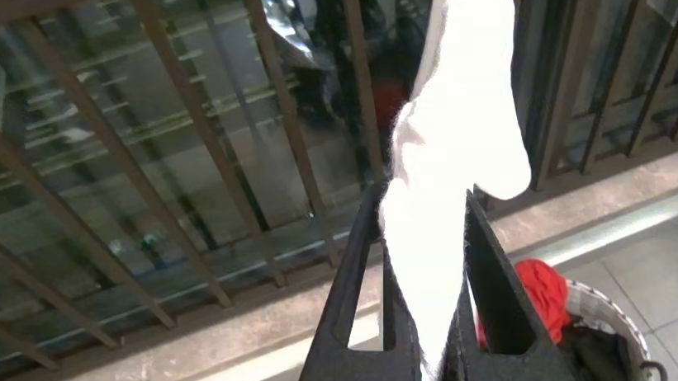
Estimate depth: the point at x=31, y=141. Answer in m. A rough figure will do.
Close to 0.74m.

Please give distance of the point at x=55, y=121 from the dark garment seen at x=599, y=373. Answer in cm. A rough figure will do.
About 98cm, straight-line.

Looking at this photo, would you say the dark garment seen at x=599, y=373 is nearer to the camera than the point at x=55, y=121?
No

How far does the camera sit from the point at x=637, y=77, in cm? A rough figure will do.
Its depth is about 110cm.

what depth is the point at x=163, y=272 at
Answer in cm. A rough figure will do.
The point at x=163, y=272 sits about 106cm away.

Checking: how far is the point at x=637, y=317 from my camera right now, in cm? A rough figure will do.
Maybe 133cm.

